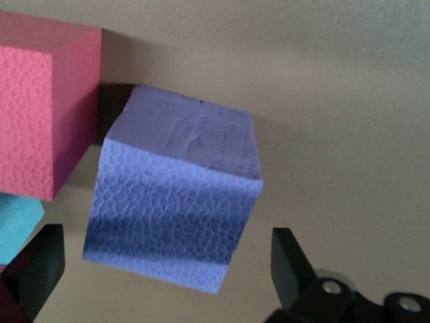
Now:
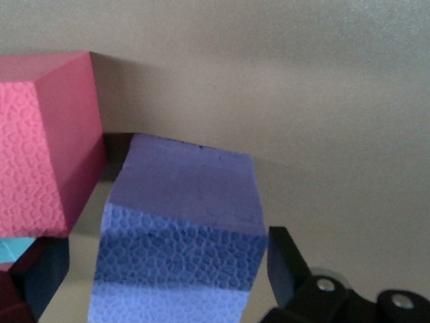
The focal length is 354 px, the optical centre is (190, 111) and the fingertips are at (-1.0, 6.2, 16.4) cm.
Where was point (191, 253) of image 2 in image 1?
[186, 193]
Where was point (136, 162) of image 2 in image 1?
[136, 108]
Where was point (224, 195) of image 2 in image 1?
[221, 144]
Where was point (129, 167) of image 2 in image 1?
[129, 111]
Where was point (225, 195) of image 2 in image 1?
[222, 144]
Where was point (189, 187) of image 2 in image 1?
[187, 134]
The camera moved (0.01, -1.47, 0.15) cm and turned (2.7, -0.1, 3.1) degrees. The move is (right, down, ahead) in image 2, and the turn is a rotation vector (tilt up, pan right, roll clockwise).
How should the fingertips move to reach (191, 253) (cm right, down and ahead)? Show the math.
In image 1: (186, 193)
Lens distortion: small
Corrected for the turn = (186, 193) rotated by (-2.7, 0.1, -3.1) degrees = (192, 211)
Shift in y = 211 − 253 = -42 px
Pixels from centre = 211 − 111 = 100 px
Depth = (focal length × move down − pixels from centre × move ahead) ÷ shift = (354 × (-1.47) − 100 × 0.15) ÷ (-42) = (-520.38 − 15) ÷ (-42) = -535.38 ÷ (-42) = 12.7 cm
Right of the camera = (x − centre x) × depth ÷ focal length = (191 − 190) × 12.7 ÷ 354 = 0.0 cm
Down from the camera = (y − centre y) × depth ÷ focal length = (253 − 111) × 12.7 ÷ 354 = 5.1 cm
From the fingertips = (right, down, depth) − fingertips = (0.0, 5.1, 12.7) − (-1.0, 6.2, 16.4) = (1.0, -1.1, -3.7) cm
Between the fingers? maybe
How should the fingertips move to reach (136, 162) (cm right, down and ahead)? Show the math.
In image 1: (136, 108)
Lens distortion: small
Corrected for the turn = (136, 108) rotated by (-2.7, 0.1, -3.1) degrees = (137, 128)
Shift in y = 128 − 162 = -34 px
Pixels from centre = 128 − 111 = 17 px
Depth = (focal length × move down − pixels from centre × move ahead) ÷ shift = (354 × (-1.47) − 17 × 0.15) ÷ (-34) = (-520.38 − 2.55) ÷ (-34) = -522.93 ÷ (-34) = 15.4 cm
Right of the camera = (x − centre x) × depth ÷ focal length = (136 − 190) × 15.4 ÷ 354 = -2.3 cm
Down from the camera = (y − centre y) × depth ÷ focal length = (162 − 111) × 15.4 ÷ 354 = 2.2 cm
From the fingertips = (right, down, depth) − fingertips = (-2.3, 2.2, 15.4) − (-1.0, 6.2, 16.4) = (-1.3, -4.0, -1.0) cm
Between the fingers? no
